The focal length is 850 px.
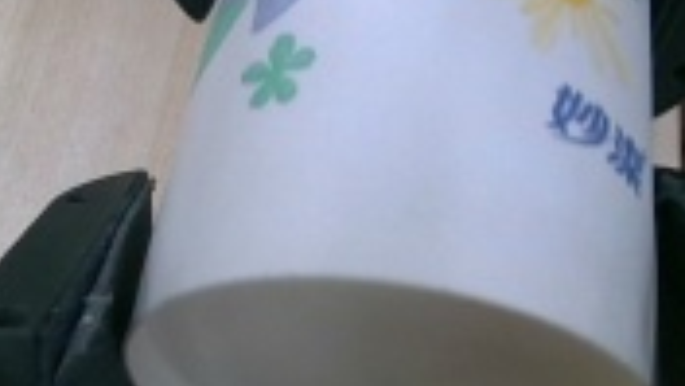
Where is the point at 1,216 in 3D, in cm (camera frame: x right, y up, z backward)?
(-6.1, -0.4, -14.9)

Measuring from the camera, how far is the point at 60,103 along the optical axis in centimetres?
15.9

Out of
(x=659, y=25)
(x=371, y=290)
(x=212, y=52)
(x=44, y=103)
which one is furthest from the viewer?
(x=44, y=103)

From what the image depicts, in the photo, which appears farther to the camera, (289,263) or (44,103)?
(44,103)

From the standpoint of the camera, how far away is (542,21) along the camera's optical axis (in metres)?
0.072

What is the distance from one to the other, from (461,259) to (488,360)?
0.010m

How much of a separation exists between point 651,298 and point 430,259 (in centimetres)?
2.4

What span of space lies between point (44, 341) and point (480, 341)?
0.108ft

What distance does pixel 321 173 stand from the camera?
0.214 ft

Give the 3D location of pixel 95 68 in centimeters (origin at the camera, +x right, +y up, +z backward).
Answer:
(-4.9, 2.5, -16.3)

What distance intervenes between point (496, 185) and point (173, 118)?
10.8cm

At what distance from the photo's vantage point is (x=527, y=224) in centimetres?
6.4

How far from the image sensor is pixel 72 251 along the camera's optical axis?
2.86 inches

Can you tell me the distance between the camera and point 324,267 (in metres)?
0.061

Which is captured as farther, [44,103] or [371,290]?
[44,103]

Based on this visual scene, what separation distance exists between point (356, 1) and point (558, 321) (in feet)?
0.103

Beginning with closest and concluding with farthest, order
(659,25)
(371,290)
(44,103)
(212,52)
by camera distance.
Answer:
1. (371,290)
2. (212,52)
3. (659,25)
4. (44,103)

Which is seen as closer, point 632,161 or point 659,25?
point 632,161

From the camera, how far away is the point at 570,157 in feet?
0.223

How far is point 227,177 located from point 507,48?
2.5 cm

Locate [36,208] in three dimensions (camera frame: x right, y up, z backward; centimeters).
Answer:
(-5.6, -0.3, -15.1)

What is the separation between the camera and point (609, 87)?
0.244ft

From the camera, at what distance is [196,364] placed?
7.4cm
